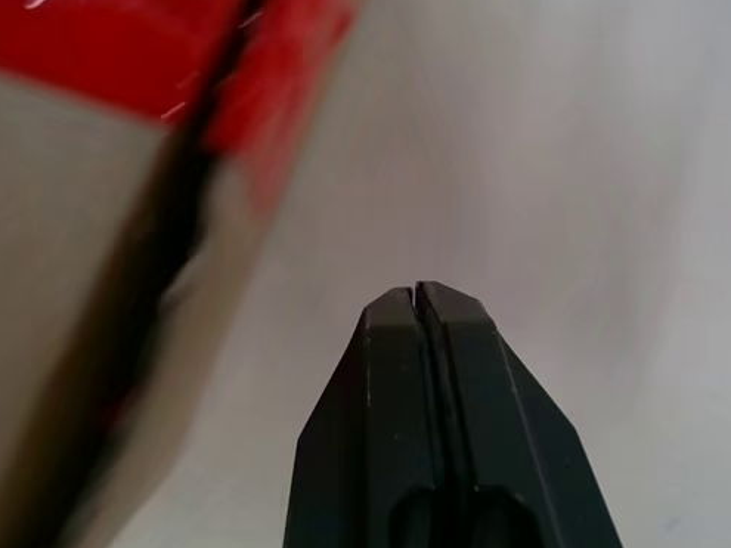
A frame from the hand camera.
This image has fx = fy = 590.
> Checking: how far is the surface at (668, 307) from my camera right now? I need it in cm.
13.4 centimetres.
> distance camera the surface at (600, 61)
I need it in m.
Approximately 0.142 metres.
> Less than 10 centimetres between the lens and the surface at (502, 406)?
Yes
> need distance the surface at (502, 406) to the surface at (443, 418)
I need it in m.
Somewhere around 0.007 metres.
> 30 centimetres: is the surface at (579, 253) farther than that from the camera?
No
